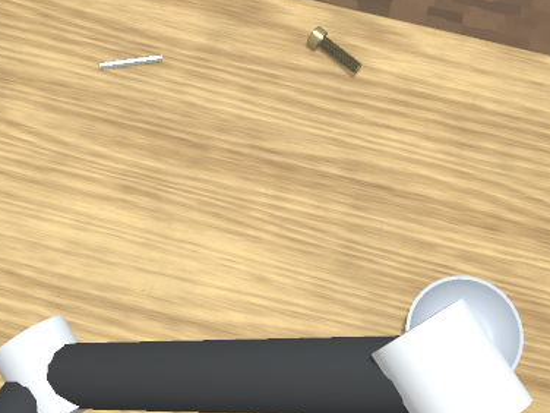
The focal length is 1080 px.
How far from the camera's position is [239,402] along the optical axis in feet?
1.93

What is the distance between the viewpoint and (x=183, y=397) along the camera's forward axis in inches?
23.84

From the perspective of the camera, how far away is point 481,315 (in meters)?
0.96

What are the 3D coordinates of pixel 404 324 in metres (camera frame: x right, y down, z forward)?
(0.110, 0.101, 0.952)

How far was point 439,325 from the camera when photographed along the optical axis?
523mm

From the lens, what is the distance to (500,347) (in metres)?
0.95

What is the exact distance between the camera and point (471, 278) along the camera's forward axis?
0.95 metres

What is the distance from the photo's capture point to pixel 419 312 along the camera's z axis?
0.94 meters

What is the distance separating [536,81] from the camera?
102.1 centimetres

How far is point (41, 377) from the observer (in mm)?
656
